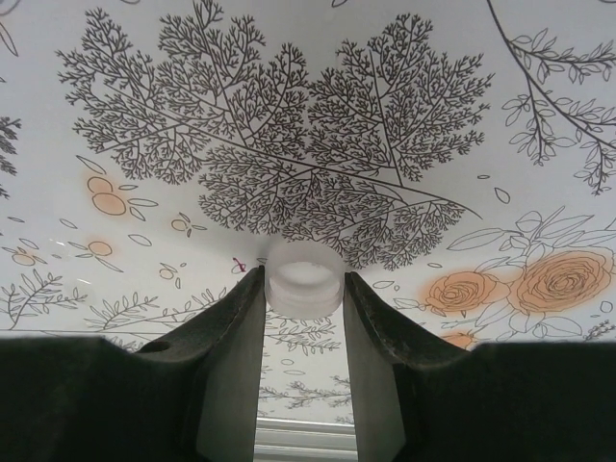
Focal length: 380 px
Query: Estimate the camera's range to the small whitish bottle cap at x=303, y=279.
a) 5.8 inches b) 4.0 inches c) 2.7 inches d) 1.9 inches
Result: a) 5.8 inches
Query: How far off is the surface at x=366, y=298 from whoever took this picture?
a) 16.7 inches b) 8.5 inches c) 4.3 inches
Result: c) 4.3 inches
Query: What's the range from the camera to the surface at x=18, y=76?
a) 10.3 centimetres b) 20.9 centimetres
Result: a) 10.3 centimetres
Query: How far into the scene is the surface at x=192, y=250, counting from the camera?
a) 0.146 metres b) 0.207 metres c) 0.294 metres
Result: a) 0.146 metres
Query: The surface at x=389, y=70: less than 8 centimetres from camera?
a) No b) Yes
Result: a) No
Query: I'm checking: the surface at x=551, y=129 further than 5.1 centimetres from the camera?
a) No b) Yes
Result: b) Yes
